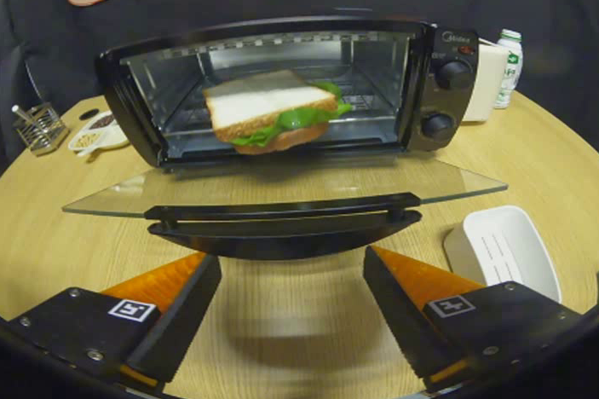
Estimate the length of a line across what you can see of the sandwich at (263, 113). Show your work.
Real size: about 12.2 cm
Opposite edges: (213, 127), (340, 92)
Size in pixels = sqrt((340 - 213)^2 + (127 - 92)^2) = 132 px
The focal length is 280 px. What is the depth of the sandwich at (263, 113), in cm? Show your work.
Distance from the camera = focal length * real size / size in pixels = 280 * 12.2 / 132 = 25.9 cm
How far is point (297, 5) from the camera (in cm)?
65.9
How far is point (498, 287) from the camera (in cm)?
7.4
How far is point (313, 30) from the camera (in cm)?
20.3
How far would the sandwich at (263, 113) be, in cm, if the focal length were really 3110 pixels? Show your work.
Distance from the camera = focal length * real size / size in pixels = 3110 * 12.2 / 132 = 287.4 cm
